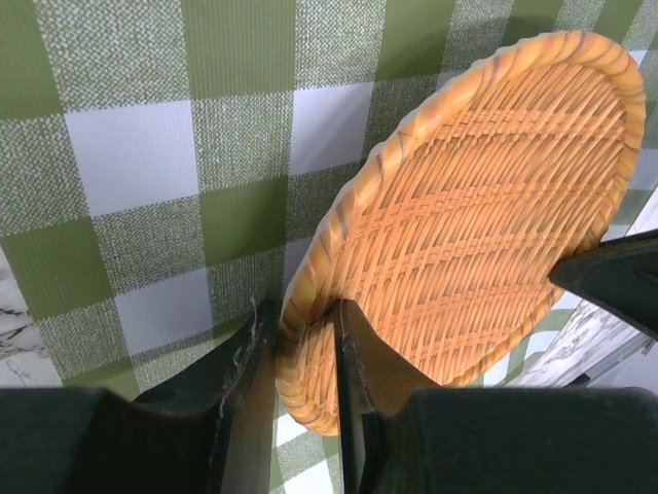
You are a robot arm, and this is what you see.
Question: Does pixel x=428, y=262 appear closer to the camera than pixel x=413, y=197 in this picture?
Answer: no

Question: what depth is pixel x=547, y=384 at
Answer: 19.0 in

Question: Please tell me whether pixel x=584, y=126 or pixel x=308, y=183 is farther from the camera.
Answer: pixel x=584, y=126

